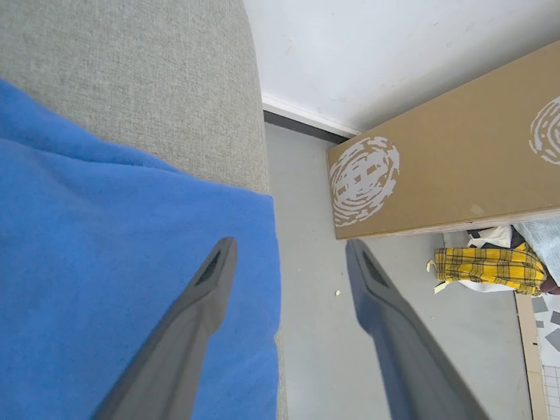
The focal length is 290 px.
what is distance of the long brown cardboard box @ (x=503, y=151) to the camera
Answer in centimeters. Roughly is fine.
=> about 44 cm
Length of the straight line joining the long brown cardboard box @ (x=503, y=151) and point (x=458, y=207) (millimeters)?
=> about 111 mm
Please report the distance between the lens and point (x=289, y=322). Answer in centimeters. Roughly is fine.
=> about 59 cm
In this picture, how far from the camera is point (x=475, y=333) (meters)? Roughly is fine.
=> about 0.98 m
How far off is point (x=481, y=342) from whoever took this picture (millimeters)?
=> about 987 mm
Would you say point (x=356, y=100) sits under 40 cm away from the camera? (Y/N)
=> N
